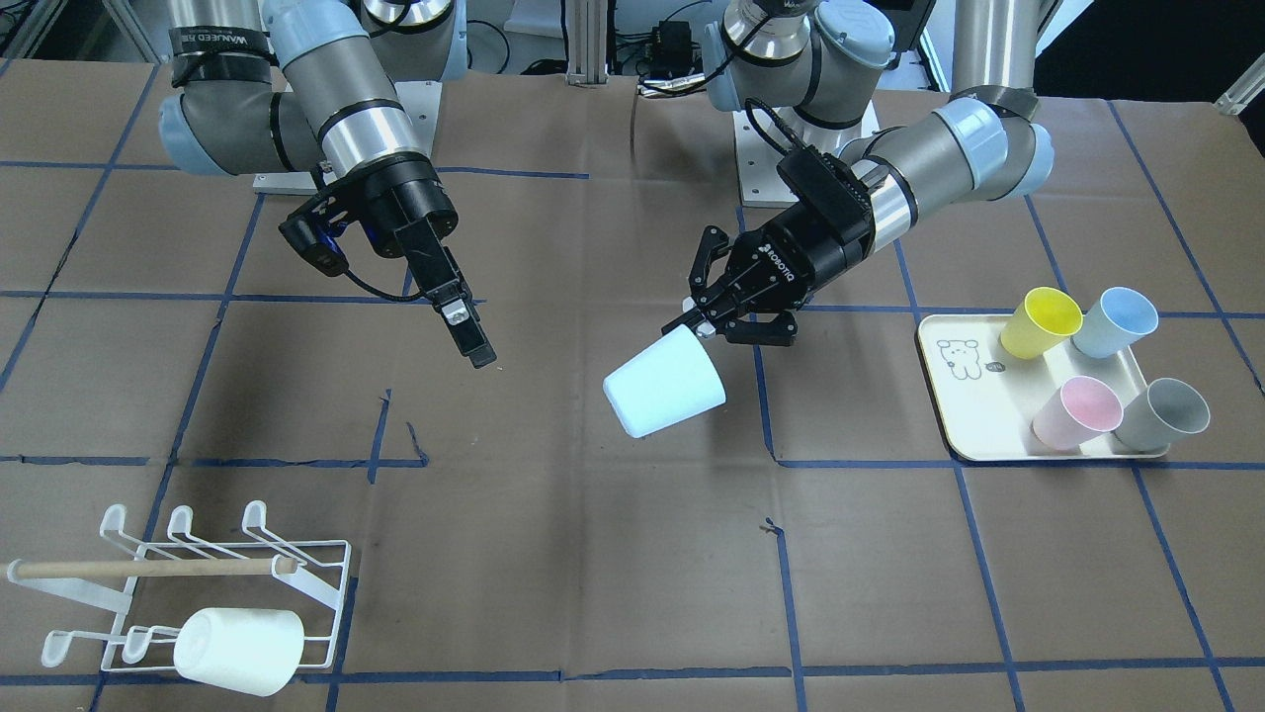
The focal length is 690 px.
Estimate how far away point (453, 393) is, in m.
0.90
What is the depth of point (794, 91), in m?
0.96
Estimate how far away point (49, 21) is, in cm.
235.0
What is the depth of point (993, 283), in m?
1.03
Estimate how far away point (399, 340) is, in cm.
93.3
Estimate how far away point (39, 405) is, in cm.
86.0
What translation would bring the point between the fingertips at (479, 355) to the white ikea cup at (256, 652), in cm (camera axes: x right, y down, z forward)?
-20.5, 26.1, 3.3
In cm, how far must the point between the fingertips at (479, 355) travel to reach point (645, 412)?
14.7
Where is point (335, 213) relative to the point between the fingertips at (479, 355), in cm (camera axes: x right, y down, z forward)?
-11.8, -11.8, -0.6
